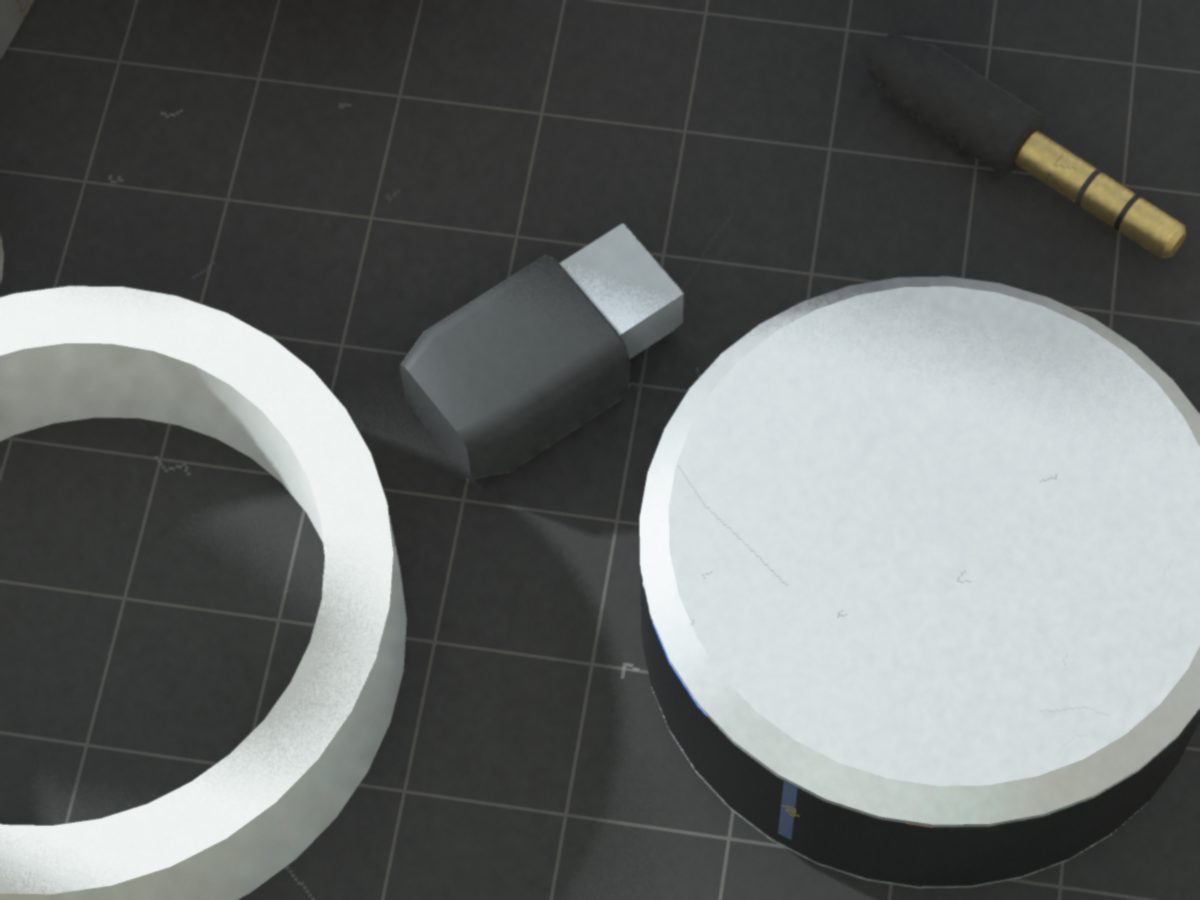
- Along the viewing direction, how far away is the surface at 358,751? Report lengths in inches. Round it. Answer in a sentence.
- The distance between the camera and the surface at 358,751 comes out to 16in.
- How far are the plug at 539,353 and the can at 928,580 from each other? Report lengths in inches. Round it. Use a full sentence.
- As the crow flies, the plug at 539,353 to the can at 928,580 is 3in.
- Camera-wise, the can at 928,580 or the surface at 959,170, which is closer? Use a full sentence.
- Between the can at 928,580 and the surface at 959,170, the one more in the foreground is the can at 928,580.
